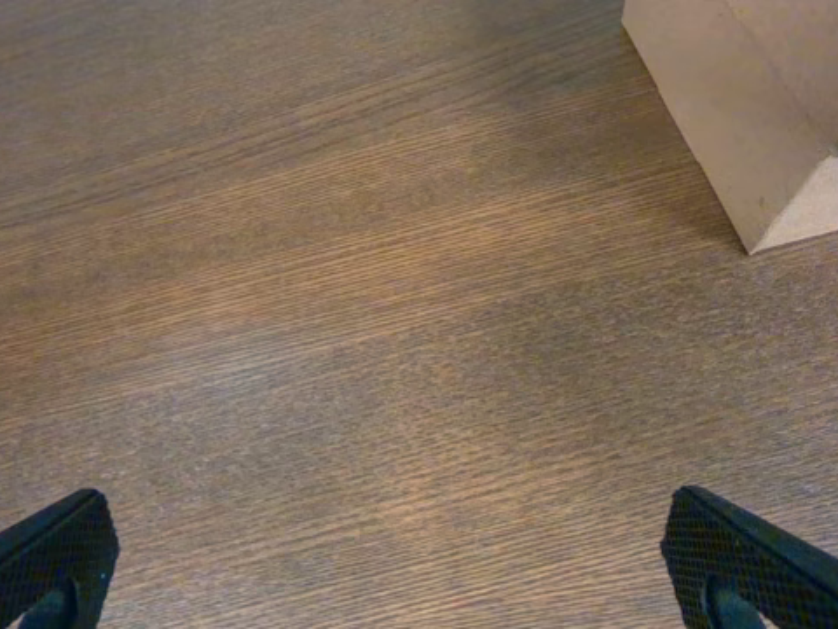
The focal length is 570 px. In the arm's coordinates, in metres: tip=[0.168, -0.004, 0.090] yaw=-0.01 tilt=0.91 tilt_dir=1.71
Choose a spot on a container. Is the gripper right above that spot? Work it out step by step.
Container: at (789, 96)
Going straight down, the gripper lands at: (452, 547)
Error right in the picture ≈ 0.109 m
Error up in the picture ≈ 0.118 m
Picture right, in the arm's axes = (cos(yaw), sin(yaw)) = (cos(-0.01), sin(-0.01)) = (1.000, -0.010)
Picture up, in the arm's axes = (-sin(yaw), cos(yaw)) = (0.010, 1.000)
Move = error right · picture right + error up · picture up = 0.109 · (1.000, -0.010) + 0.118 · (0.010, 1.000) = (0.110, 0.117) m
Target = tip + move = (0.168, -0.004) + (0.110, 0.117) = (0.278, 0.113) m
Length of the move = √(0.110² + 0.117²) = 0.161 m
Lined up (within 0.02 m)? 0.161 ≥ 0.02, so no
